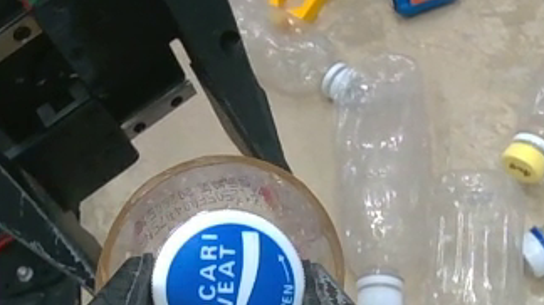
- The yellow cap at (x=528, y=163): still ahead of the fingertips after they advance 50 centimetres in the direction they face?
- No.
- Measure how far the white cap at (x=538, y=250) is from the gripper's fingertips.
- 33.4 centimetres.
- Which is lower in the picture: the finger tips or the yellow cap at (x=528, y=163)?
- The finger tips.
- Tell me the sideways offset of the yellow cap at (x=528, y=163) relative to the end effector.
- 19.5 centimetres to the right.
